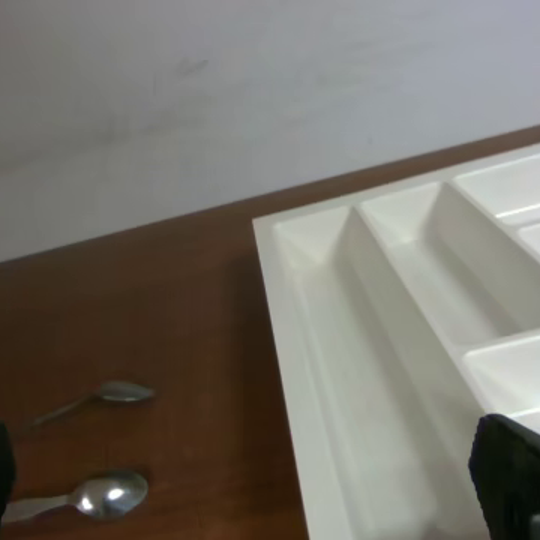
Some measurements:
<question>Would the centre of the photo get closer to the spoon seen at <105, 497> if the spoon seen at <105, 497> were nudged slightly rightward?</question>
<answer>Yes.</answer>
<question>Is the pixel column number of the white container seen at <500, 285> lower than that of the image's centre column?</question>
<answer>No.</answer>
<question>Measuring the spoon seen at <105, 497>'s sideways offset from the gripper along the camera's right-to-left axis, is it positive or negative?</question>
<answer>Positive.</answer>
